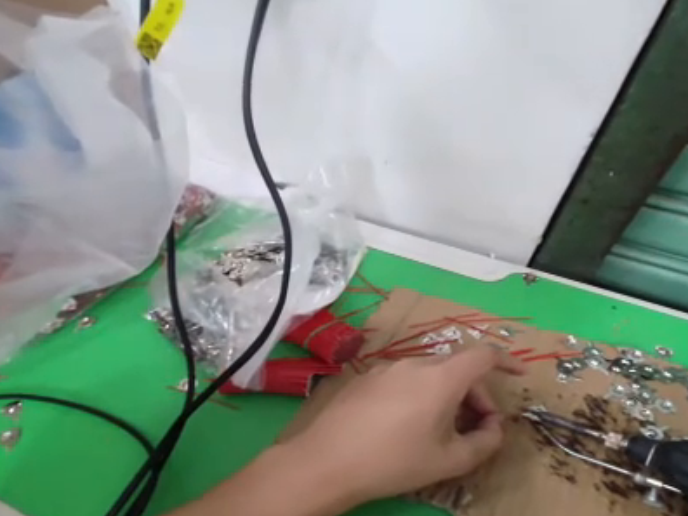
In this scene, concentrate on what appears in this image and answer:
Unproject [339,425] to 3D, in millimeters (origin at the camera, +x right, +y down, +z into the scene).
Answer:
(-1, 117, 283)

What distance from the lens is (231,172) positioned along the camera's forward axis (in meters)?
0.549

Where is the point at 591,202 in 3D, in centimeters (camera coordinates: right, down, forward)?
(19.2, -5.7, 41.0)

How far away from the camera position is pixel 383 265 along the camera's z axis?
18.47 inches

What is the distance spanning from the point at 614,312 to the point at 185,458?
0.352 metres

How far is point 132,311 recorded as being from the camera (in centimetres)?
43.5

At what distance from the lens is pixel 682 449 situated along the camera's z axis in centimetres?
27.2

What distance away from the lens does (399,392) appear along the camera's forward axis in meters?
0.294

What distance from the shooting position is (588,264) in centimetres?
46.9

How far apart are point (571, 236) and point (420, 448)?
0.281 metres

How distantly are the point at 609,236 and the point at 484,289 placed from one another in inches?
4.60

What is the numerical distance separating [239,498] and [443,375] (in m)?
0.131

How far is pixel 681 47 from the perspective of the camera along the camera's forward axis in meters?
0.297

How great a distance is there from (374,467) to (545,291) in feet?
0.834

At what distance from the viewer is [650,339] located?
0.404 metres

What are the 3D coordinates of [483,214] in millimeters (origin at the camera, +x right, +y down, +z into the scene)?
(125, -50, 476)

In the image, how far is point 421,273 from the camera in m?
0.463
